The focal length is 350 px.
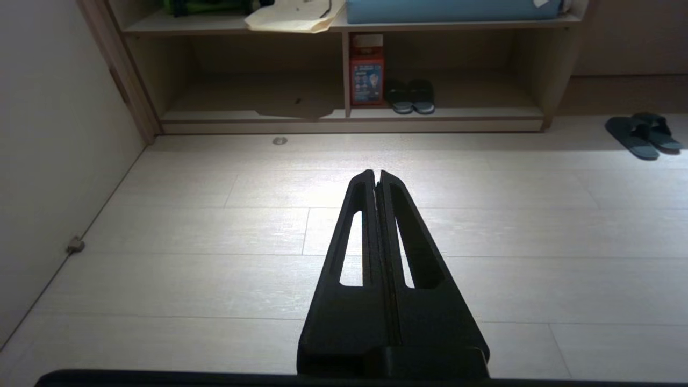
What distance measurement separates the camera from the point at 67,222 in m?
1.045

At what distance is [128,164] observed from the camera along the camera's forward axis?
4.344 ft

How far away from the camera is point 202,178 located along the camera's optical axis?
1.271 meters

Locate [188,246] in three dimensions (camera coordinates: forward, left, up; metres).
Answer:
(1.039, 0.466, -0.152)

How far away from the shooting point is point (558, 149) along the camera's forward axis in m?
1.333

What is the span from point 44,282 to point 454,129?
4.768 ft

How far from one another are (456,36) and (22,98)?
1.637 metres

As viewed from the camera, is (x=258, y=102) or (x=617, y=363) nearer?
(x=617, y=363)

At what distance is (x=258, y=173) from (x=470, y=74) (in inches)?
43.64

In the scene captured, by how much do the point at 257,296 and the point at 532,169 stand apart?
3.361 ft

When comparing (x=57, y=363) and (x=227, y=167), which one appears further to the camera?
(x=227, y=167)

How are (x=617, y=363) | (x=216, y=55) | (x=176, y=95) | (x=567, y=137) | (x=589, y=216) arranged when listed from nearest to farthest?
(x=617, y=363) → (x=589, y=216) → (x=567, y=137) → (x=176, y=95) → (x=216, y=55)

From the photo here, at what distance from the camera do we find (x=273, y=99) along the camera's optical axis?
1555 mm

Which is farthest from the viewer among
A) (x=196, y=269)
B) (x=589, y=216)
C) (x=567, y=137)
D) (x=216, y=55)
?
(x=216, y=55)

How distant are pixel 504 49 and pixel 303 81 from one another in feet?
3.197

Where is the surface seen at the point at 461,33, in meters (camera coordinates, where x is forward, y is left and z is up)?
(1.642, -0.545, 0.761)

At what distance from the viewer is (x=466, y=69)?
1.711 m

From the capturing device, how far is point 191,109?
1.522 metres

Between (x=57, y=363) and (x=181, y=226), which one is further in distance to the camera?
(x=181, y=226)

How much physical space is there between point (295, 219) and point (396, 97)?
2.339 feet

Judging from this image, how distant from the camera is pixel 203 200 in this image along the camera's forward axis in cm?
118.3

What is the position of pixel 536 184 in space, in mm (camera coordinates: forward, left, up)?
(1187, -646, 38)

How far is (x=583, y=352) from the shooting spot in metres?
0.769
